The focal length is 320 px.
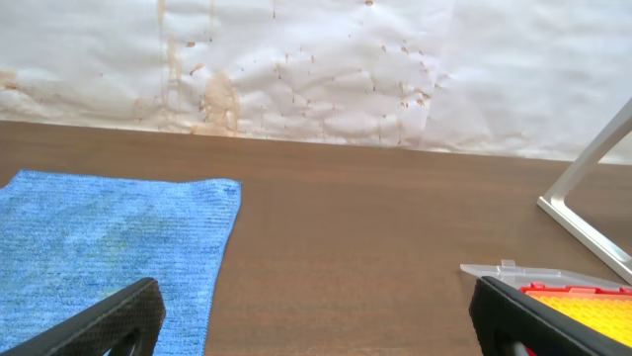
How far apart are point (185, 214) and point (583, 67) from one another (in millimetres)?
720

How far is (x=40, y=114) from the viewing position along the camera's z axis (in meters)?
0.566

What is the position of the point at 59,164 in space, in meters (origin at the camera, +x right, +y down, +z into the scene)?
(-0.357, -0.021, 0.455)

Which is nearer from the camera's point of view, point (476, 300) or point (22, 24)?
point (476, 300)

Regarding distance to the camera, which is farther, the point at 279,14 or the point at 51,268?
the point at 279,14

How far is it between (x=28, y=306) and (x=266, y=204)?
0.816ft

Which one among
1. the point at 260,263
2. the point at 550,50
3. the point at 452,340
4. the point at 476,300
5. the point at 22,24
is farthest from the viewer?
the point at 550,50

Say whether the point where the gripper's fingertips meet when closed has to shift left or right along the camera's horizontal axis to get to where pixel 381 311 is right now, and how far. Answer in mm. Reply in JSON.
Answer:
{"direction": "right", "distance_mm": 67}

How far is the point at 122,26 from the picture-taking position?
511mm

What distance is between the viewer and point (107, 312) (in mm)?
77

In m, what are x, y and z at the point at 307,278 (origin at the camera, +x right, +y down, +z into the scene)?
(-0.001, 0.099, 0.320)

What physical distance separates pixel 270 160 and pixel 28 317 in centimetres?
35.0

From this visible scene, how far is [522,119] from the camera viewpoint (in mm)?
617

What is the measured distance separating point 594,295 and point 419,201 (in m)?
0.231

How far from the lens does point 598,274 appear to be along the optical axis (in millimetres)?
370

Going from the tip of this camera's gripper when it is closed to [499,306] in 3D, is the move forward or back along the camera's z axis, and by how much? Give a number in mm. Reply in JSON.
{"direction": "back", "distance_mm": 18}

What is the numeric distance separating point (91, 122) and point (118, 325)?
62.1 cm

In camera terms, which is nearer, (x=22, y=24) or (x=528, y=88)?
(x=22, y=24)

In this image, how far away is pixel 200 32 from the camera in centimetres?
52.1

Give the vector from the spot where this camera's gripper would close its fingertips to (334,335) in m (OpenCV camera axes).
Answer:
(0.021, 0.096, 0.172)

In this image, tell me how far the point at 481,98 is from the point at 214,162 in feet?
1.626

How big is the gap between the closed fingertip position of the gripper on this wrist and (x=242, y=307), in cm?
21.1

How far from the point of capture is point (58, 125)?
22.54 inches

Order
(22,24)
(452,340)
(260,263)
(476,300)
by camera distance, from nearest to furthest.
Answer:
1. (476,300)
2. (452,340)
3. (260,263)
4. (22,24)

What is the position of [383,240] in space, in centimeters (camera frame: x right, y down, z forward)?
(9.0, 7.4, 38.4)

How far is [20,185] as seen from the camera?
0.396m

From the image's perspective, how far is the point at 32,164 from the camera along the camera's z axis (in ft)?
1.469
